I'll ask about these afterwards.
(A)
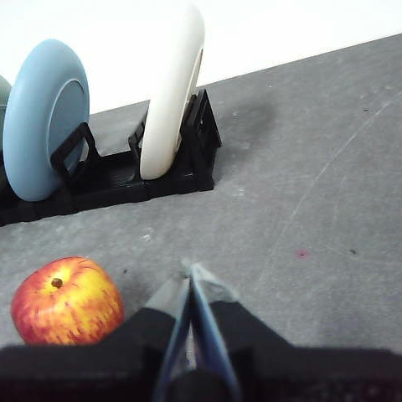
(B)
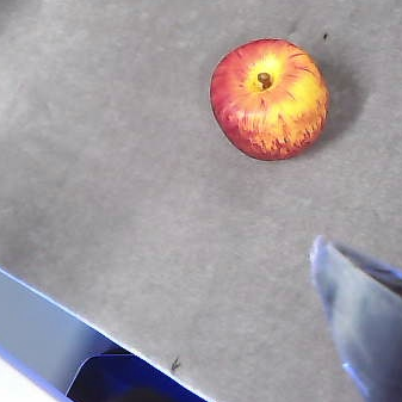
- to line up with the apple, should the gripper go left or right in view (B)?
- Right.
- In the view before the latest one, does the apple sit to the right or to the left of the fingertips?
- Left.
